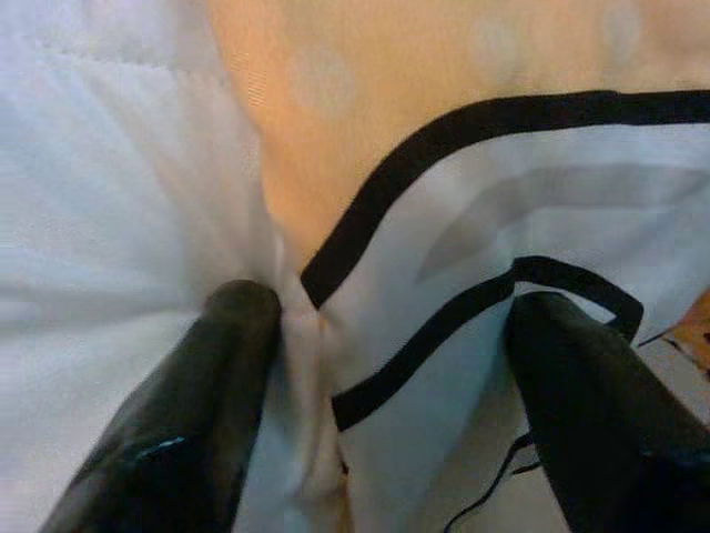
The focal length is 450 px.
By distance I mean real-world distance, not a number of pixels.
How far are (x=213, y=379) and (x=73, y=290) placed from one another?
42 mm

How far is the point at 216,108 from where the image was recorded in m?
0.09

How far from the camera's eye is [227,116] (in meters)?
0.09

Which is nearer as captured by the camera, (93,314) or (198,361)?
(198,361)

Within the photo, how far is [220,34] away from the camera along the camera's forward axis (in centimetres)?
7.7

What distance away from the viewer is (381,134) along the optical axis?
0.240 ft

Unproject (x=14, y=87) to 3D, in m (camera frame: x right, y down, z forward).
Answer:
(-0.058, -0.031, 0.076)

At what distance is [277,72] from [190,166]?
0.03m

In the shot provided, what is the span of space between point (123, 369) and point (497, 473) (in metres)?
0.09

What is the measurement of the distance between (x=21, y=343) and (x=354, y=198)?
0.231 ft

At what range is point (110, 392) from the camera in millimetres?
92

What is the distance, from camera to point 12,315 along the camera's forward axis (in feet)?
0.28

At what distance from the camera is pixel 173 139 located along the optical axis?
85 millimetres

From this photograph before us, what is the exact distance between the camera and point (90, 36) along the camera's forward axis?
7.8 centimetres

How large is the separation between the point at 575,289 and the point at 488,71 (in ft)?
0.17

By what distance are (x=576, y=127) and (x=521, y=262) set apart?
0.091 ft

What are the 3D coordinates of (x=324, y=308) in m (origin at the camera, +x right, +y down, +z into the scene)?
(-0.006, 0.007, 0.082)

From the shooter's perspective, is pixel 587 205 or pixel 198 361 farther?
pixel 587 205

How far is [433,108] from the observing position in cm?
7.5

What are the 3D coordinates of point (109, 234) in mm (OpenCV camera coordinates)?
(-48, -7, 87)
